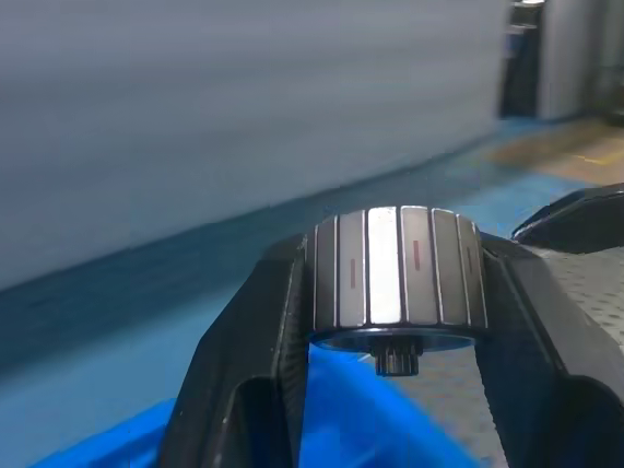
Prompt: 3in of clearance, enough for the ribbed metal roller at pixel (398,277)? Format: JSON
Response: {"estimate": true}

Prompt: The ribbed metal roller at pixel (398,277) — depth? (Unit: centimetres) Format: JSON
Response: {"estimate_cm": 8}

